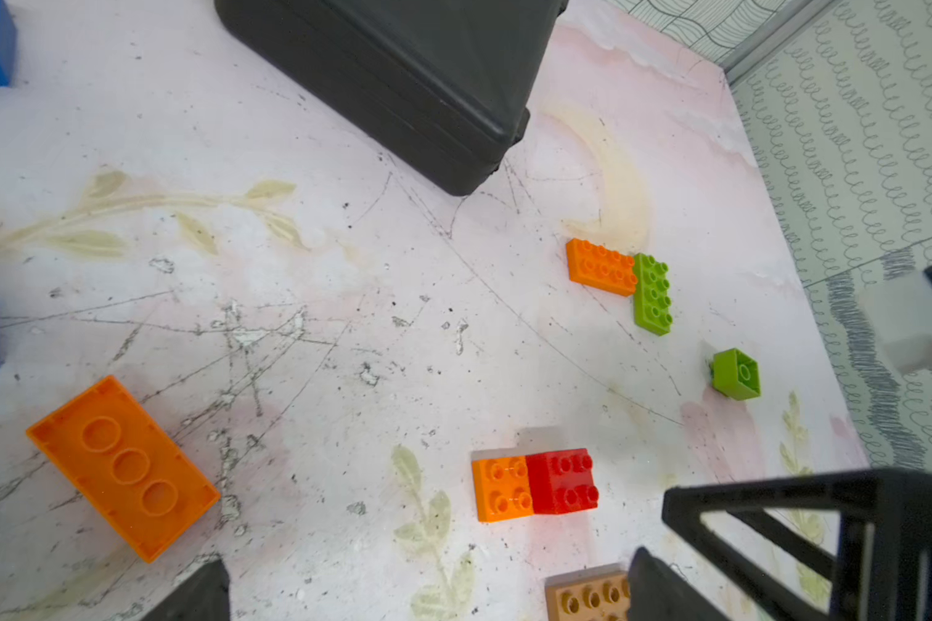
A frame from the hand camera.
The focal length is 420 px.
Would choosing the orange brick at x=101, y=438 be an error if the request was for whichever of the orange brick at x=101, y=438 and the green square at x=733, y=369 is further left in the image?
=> no
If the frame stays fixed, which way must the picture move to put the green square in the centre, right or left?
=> left
